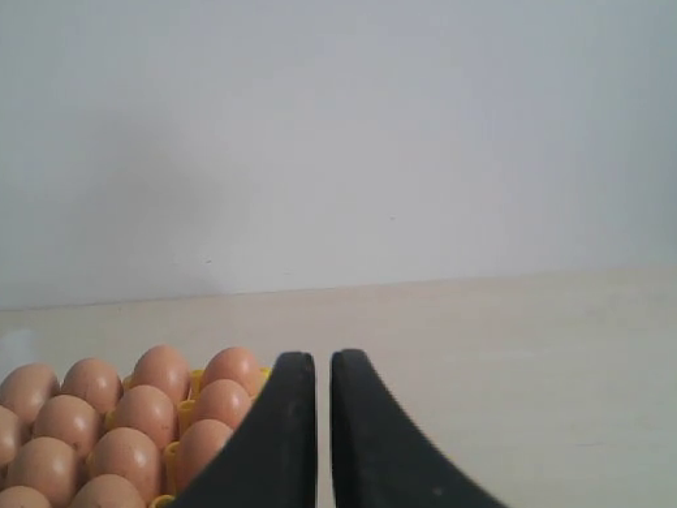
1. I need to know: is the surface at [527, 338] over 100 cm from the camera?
no
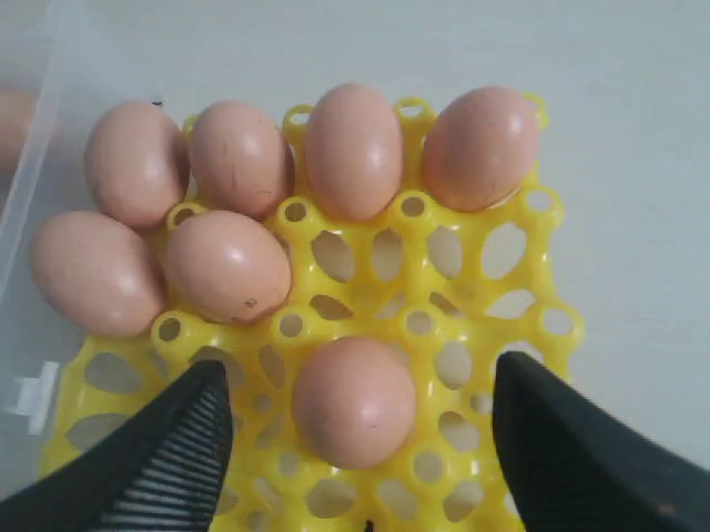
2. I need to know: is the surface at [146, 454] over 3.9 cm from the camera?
yes
